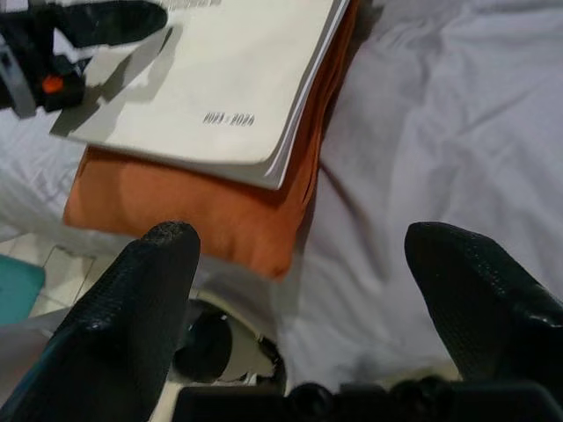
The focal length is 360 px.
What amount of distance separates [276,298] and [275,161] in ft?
0.425

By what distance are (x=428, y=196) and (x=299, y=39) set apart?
0.411 ft

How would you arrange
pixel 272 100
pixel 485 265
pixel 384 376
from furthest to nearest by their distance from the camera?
pixel 384 376, pixel 272 100, pixel 485 265

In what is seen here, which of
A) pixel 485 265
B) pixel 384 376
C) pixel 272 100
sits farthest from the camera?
pixel 384 376

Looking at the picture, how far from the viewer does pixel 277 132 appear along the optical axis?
0.202 meters

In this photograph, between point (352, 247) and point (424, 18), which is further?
point (424, 18)

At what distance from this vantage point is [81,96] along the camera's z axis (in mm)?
264

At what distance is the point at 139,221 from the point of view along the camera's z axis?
0.819 ft

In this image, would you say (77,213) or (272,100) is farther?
(77,213)

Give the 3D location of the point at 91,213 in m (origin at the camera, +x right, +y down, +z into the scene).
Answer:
(-0.148, 0.004, 0.277)

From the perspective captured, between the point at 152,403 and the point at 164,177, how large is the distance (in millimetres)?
193

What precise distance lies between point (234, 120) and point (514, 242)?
174mm

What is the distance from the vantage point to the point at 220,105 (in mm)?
225

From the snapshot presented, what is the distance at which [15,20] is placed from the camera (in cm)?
21.4

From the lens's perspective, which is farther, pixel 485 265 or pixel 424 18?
pixel 424 18

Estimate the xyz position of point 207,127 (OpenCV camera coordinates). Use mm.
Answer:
(-47, -51, 223)

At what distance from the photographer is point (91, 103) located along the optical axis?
0.905ft

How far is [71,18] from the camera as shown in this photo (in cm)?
22.1

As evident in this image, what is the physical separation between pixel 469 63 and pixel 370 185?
11.1cm

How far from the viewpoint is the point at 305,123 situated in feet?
0.802

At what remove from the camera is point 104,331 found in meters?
0.058

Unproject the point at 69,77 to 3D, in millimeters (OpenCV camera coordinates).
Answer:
(-148, -91, 247)

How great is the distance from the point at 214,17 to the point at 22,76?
131 mm
